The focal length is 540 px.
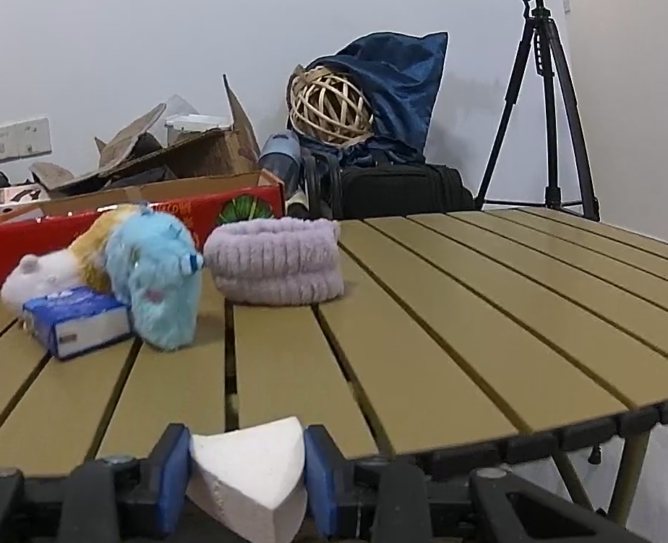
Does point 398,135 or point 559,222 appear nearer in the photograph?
point 559,222

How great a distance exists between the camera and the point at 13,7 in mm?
1054

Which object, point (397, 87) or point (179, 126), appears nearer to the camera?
point (179, 126)

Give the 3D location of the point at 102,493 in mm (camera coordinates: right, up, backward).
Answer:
(-36, -36, -75)

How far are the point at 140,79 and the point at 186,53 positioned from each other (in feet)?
0.42

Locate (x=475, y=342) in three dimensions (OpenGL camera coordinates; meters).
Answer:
(0.082, -0.039, -0.299)

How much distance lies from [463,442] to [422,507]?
132 mm

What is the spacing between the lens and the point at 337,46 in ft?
4.08

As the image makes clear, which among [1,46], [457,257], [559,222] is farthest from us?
[1,46]

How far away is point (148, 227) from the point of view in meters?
0.30

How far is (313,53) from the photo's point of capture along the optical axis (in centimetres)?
123.7

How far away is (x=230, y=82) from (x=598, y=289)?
3.451ft

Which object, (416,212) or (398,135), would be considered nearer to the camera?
(416,212)

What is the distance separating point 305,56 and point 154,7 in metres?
0.39

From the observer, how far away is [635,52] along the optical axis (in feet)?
5.36

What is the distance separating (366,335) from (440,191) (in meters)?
0.69

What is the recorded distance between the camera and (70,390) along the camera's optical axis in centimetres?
25.7

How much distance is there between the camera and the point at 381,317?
350mm

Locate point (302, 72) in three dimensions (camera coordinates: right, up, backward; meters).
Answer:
(-0.059, 0.442, -1.139)

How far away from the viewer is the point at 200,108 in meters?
1.22

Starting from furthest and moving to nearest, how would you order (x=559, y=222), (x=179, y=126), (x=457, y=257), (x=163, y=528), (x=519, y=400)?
(x=179, y=126) → (x=559, y=222) → (x=457, y=257) → (x=519, y=400) → (x=163, y=528)

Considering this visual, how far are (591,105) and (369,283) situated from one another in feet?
6.51

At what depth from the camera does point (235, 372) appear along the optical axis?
0.940ft
